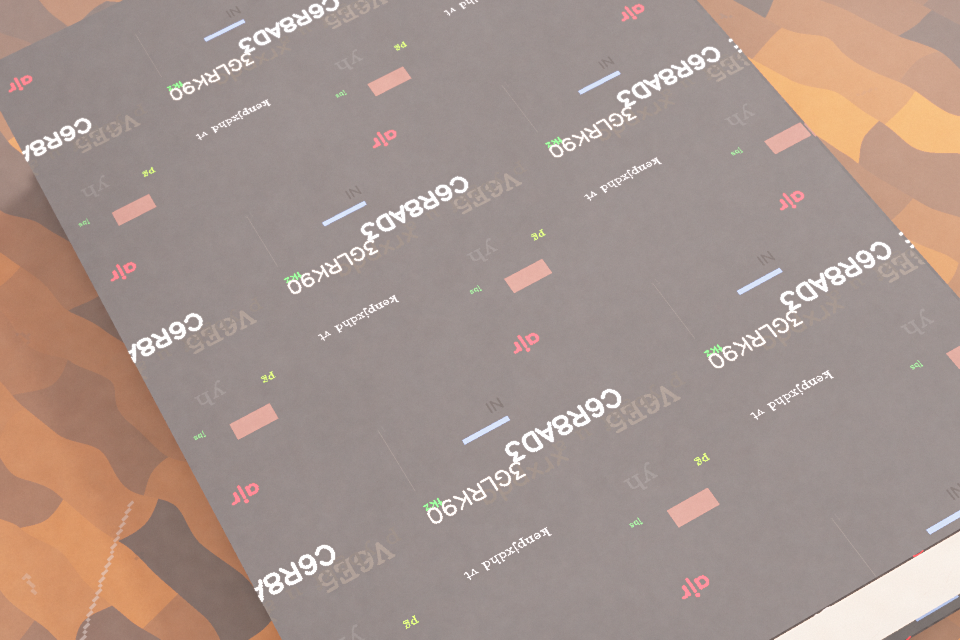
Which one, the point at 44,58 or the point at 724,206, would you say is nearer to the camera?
the point at 724,206

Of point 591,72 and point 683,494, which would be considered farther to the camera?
point 591,72

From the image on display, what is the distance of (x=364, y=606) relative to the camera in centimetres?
29.3

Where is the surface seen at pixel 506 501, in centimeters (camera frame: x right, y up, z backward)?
(0.4, -2.9, -29.9)

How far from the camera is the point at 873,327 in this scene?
30.8 cm

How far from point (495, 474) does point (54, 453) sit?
9.7 cm

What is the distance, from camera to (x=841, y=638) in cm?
30.2

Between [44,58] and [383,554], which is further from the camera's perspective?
[44,58]

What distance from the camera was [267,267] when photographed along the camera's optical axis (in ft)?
1.085

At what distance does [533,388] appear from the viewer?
0.310 meters

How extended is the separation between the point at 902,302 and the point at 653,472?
0.051 meters

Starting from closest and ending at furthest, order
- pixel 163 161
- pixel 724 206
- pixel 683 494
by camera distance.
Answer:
pixel 683 494 → pixel 724 206 → pixel 163 161

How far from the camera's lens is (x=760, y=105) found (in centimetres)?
33.6

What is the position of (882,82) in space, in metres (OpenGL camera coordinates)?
(0.080, 0.047, -0.377)

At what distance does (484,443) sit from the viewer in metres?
0.306

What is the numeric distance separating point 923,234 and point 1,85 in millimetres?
177

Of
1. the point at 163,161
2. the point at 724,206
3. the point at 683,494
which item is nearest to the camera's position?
the point at 683,494

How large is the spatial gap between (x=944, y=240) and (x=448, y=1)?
4.07 inches

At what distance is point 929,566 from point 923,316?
0.041 metres

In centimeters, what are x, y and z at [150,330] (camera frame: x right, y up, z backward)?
(-5.7, -0.2, -32.7)

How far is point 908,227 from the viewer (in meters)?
0.357

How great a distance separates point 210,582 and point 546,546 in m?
0.072

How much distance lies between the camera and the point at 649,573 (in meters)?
0.289
